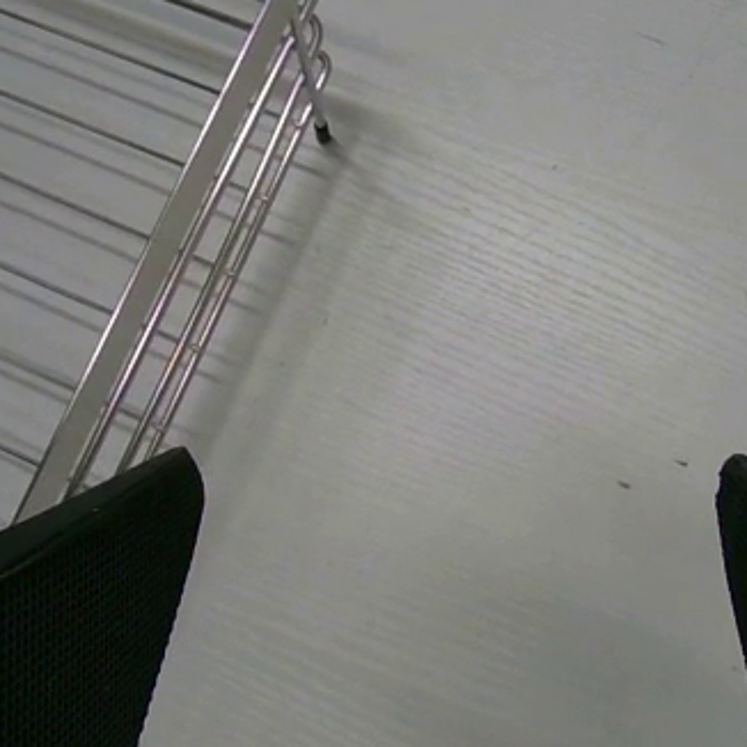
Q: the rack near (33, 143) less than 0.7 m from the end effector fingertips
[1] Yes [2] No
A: [1]
